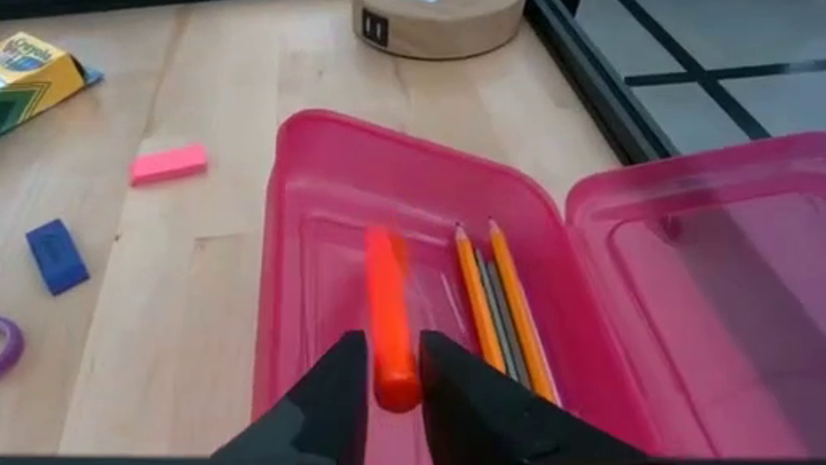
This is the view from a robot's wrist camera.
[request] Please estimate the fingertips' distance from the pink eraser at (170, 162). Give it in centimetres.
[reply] ~25.9 centimeters
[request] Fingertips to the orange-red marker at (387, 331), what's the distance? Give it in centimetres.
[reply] ~0.5 centimeters
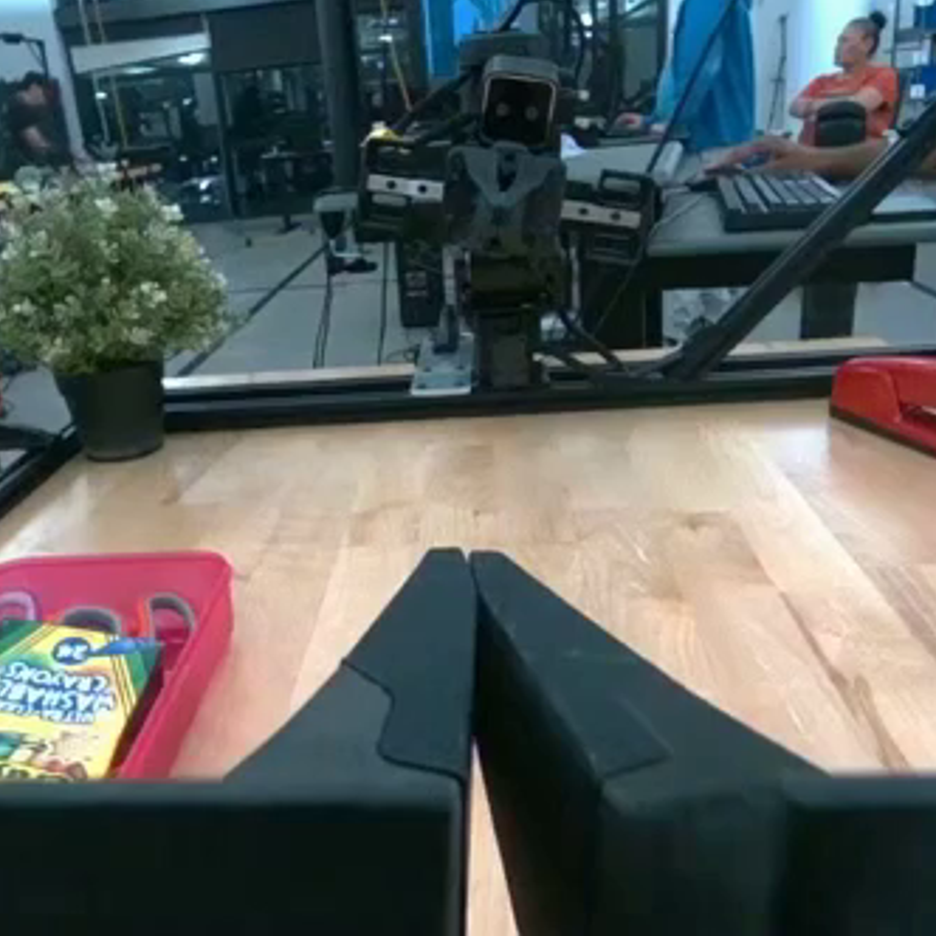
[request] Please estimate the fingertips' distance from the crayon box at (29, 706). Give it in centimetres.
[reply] ~29.2 centimeters
